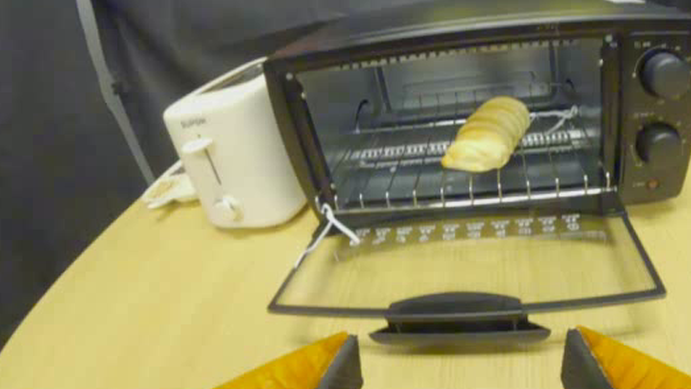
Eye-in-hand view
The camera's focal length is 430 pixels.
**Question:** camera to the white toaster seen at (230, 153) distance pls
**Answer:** About 0.393 m

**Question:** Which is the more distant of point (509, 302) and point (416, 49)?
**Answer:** Point (416, 49)

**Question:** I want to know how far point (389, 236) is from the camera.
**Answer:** About 0.385 m

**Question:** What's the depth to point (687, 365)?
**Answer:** About 0.165 m

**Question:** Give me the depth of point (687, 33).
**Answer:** About 0.200 m

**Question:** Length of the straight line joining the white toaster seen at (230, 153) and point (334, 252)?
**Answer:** About 0.143 m

